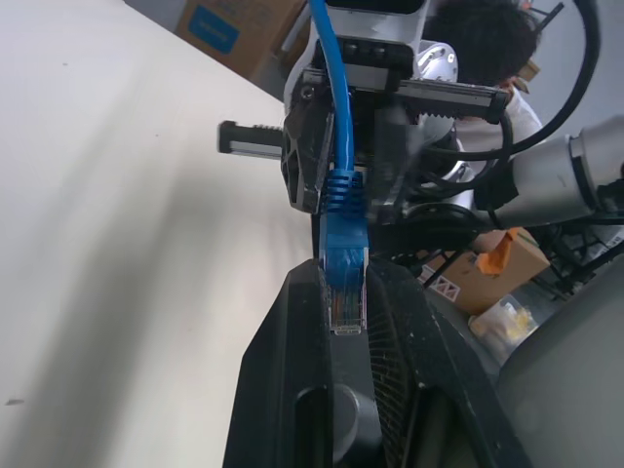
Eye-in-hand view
camera-to-spot at (156, 235) distance: 287mm
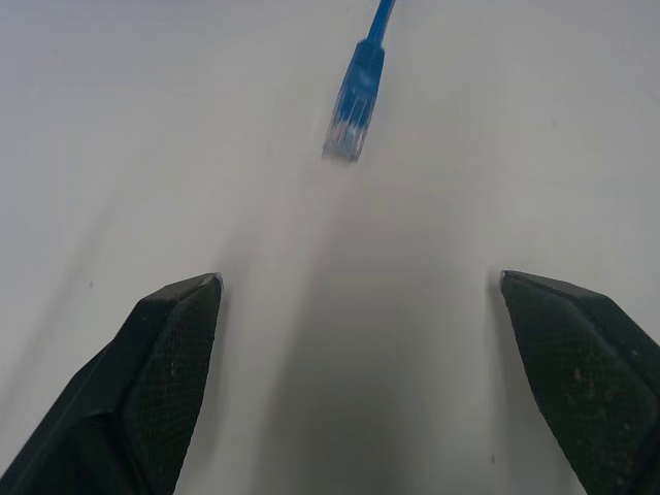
camera-to-spot at (158, 308) distance: 73mm
